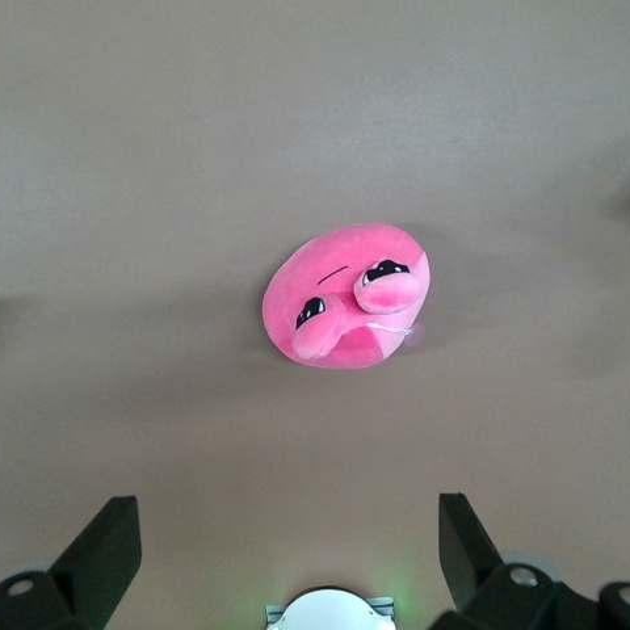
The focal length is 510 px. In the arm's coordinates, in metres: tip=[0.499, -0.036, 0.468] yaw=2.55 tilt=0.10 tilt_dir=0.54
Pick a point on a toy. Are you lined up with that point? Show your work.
Toy: pixel (341, 302)
Where the gripper would land: (321, 319)
Error right in the image ~ 0.017 m
Error up in the image ~ 0.009 m
Image right, in the arm's axes = (cos(yaw), sin(yaw)) = (cos(2.55), sin(2.55)) = (-0.830, 0.558)
Image up, in the arm's axes = (-sin(yaw), cos(yaw)) = (-0.558, -0.830)
Move = error right * image right + error up * image up = 0.017 * (-0.830, 0.558) + 0.009 * (-0.558, -0.830) = (-0.019, 0.002) m
New position = tip + move = (0.499, -0.036) + (-0.019, 0.002) = (0.480, -0.034) m
Length of the move = sqrt((-0.019)**2 + 0.002**2) = 0.019 m
Lined up (within 0.02 m)? 0.019 < 0.02, so yes
